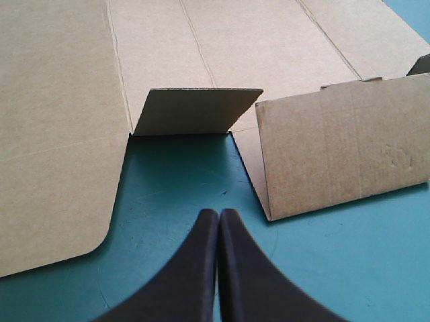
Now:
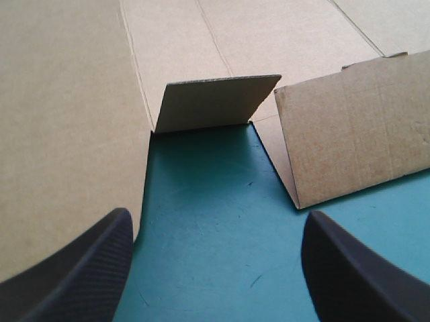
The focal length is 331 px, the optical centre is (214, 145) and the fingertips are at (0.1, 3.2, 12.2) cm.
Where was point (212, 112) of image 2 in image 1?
[193, 120]
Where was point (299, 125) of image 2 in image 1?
[277, 139]
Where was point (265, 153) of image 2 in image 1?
[241, 164]
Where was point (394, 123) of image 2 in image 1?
[366, 144]
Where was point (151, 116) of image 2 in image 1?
[131, 118]
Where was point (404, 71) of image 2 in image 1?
[379, 95]
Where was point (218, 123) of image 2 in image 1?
[198, 131]
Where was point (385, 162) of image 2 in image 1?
[355, 181]
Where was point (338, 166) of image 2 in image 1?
[311, 182]
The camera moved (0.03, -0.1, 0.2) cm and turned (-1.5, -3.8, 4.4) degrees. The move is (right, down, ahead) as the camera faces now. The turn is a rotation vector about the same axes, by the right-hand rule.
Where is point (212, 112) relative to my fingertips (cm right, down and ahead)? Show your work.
Same point in image 1: (193, 120)
Lens distortion: small
Without the rotation = (193, 120) rotated by (1.5, 3.8, -4.4) degrees = (213, 112)
Shift in x = 213 - 212 = 1 px, too small to triangulate
Estimated depth ≈ 29.1 cm
Right of the camera = (x - centre x) · depth / focal length = (212 - 214) · 29.1 / 331 = -0.2 cm
Down from the camera = (y - centre y) · depth / focal length = (112 - 145) · 29.1 / 331 = -2.9 cm
From the fingertips = (right, down, depth) - fingertips = (-0.2, -2.9, 29.1) - (0.1, 3.2, 12.2) = (-0.3, -6.1, 16.9) cm
Between the fingers? no
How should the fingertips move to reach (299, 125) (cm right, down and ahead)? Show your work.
Same point in image 1: (277, 139)
Lens distortion: small
Without the rotation = (277, 139) rotated by (1.5, 3.8, -4.4) degrees = (299, 124)
Shift in y = 124 - 125 = -1 px, too small to triangulate
Estimated depth ≈ 26.2 cm
Right of the camera = (x - centre x) · depth / focal length = (299 - 214) · 26.2 / 331 = 6.7 cm
Down from the camera = (y - centre y) · depth / focal length = (125 - 145) · 26.2 / 331 = -1.6 cm
From the fingertips = (right, down, depth) - fingertips = (6.7, -1.6, 26.2) - (0.1, 3.2, 12.2) = (6.6, -4.8, 14.0) cm
Between the fingers? no
